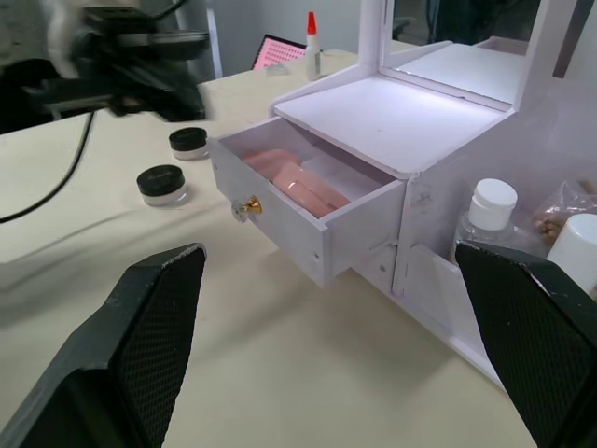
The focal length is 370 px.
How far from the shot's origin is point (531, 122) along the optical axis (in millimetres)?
283

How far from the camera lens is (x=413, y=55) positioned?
15.76 inches

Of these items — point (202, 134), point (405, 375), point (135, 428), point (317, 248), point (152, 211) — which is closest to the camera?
point (135, 428)

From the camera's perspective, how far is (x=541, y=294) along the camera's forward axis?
0.07 m

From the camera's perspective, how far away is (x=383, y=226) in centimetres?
23.7

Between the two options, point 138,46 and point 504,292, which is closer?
point 504,292

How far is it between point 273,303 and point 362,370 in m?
0.09

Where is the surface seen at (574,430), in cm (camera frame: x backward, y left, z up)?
(-6.1, -4.6, -3.5)

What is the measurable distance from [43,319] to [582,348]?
363 millimetres

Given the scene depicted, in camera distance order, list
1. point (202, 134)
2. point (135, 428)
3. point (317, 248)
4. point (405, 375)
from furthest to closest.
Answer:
point (202, 134) > point (405, 375) > point (317, 248) > point (135, 428)

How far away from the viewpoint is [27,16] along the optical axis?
0.26 meters

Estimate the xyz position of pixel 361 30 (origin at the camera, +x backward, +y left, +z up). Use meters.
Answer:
(-0.351, -0.060, 0.182)

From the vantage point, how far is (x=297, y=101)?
1.085 feet

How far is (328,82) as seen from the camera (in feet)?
1.15

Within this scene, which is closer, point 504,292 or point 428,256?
point 504,292

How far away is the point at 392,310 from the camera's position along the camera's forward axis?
11.77 inches

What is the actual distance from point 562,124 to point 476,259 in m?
0.30

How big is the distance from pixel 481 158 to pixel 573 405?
22.7 centimetres

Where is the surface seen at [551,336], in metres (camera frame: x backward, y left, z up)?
(-0.066, -0.046, -0.021)

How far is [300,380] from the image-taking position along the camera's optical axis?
25.6 centimetres

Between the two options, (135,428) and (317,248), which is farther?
(317,248)

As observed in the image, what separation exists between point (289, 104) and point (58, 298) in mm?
267

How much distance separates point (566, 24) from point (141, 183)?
411mm
